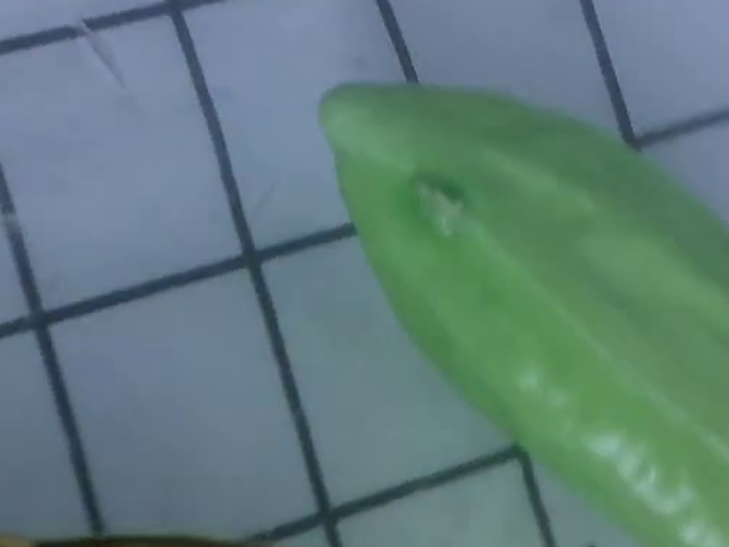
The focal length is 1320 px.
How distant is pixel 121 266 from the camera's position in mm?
248

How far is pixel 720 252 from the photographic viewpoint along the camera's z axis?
243 mm

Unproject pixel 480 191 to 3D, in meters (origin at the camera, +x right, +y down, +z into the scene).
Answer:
(0.020, -0.014, 0.230)

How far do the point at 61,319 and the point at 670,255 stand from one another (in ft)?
0.362

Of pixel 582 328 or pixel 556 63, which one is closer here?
pixel 582 328

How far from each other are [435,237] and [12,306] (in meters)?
0.079

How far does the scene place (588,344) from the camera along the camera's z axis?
9.12 inches

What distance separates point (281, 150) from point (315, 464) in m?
0.063

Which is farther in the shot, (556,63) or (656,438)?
(556,63)

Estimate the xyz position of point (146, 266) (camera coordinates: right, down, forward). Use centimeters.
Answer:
(-4.2, -0.1, 25.0)

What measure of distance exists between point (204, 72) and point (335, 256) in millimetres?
44

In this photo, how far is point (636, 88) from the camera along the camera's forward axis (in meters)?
0.289

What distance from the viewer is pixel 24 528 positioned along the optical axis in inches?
9.15

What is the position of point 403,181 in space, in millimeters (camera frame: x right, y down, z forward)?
(7, -16, 231)

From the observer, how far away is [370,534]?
25.0 cm

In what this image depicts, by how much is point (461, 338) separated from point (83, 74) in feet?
0.291

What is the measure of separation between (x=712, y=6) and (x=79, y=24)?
13.9cm

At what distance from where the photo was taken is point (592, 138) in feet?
0.808

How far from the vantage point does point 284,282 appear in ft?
0.845

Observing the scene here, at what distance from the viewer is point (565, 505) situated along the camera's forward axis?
0.264 meters
